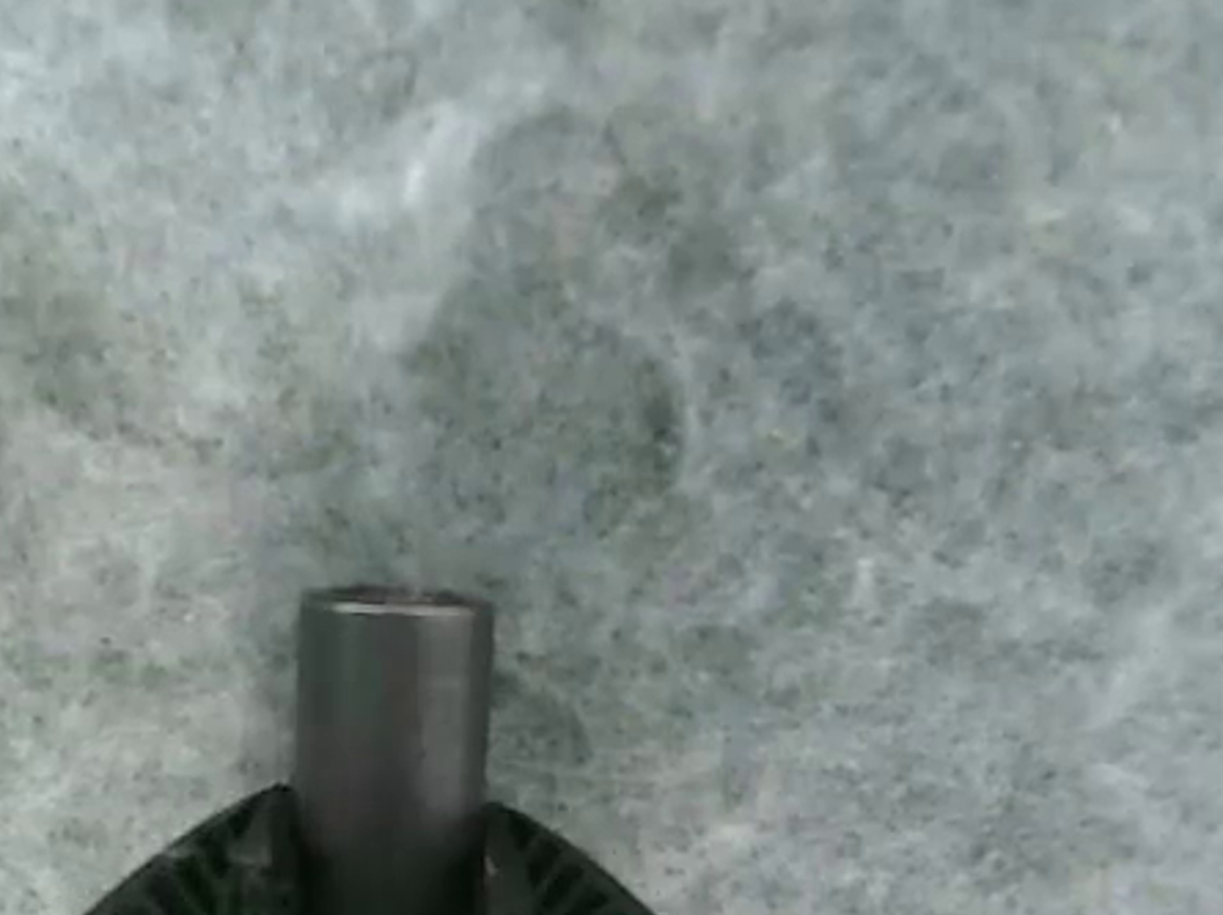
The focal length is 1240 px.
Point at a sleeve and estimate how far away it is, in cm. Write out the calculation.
Position in the image: (388, 688)
Edge pixels: (292, 778), (485, 788)
Apparent size = sqrt((485 - 292)**2 + (788 - 778)**2) = 193 px
Physical size ~ 1.9 cm
Depth = focal length * physical size / apparent size = 1240 * 1.9 / 193 = 12.2 cm
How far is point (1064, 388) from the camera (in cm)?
12.1
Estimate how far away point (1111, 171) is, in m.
0.117
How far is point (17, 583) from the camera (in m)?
0.127
